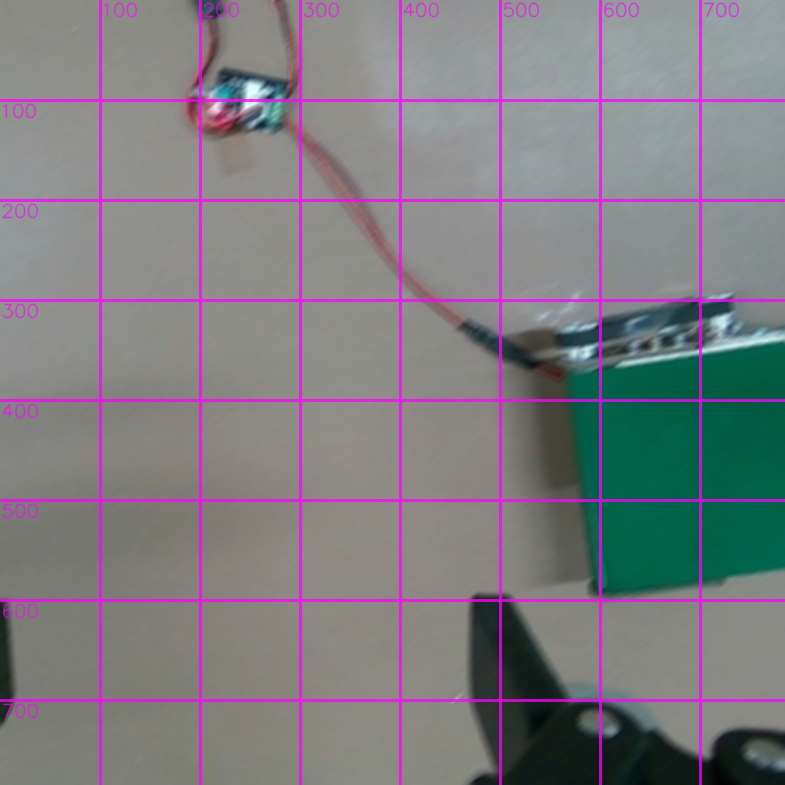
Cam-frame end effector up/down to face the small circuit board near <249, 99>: up
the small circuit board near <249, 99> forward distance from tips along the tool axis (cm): 38.5
